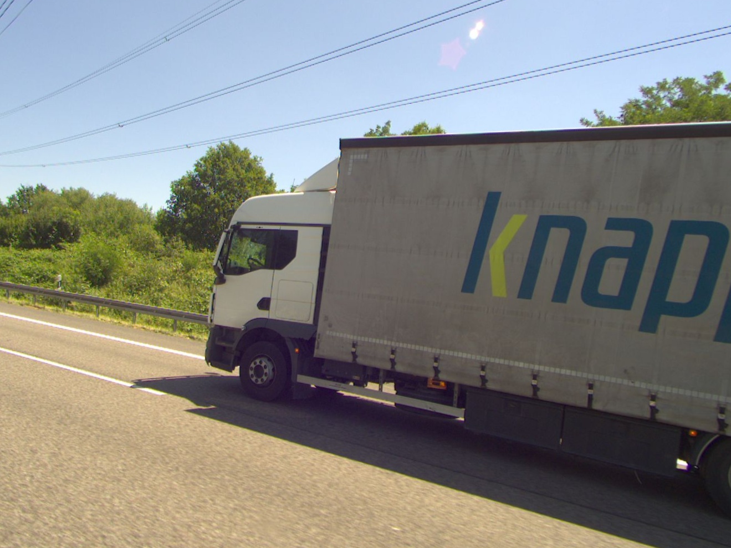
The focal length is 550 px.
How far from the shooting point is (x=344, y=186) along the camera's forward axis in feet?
26.5

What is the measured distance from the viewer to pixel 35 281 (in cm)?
2559

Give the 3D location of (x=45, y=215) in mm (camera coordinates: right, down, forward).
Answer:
(-22767, -4022, 37186)

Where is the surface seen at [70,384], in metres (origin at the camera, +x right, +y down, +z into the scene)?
(-4.09, 1.46, 7.16)

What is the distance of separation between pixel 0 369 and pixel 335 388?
16.2ft

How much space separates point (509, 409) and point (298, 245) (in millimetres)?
3832

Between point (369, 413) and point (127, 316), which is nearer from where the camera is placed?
point (369, 413)

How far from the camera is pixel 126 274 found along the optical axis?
2507 cm

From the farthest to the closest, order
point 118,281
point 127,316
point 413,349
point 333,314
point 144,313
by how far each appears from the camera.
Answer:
point 118,281 → point 127,316 → point 144,313 → point 333,314 → point 413,349

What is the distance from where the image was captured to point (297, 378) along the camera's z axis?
298 inches

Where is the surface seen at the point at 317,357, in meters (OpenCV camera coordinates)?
(-0.67, 1.12, 7.62)

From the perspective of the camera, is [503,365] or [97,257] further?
[97,257]

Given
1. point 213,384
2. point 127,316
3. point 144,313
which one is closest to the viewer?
point 213,384

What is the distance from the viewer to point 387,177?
739 centimetres

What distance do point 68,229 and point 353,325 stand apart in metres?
36.0

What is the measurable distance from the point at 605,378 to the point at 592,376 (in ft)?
0.38

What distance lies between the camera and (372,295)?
7.20 meters

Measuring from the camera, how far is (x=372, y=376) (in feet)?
23.9

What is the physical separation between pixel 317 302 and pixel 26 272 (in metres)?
25.1

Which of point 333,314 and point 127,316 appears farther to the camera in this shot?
point 127,316

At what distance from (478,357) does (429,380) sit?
796mm

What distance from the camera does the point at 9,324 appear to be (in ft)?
44.4

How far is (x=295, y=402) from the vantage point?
7.61 metres
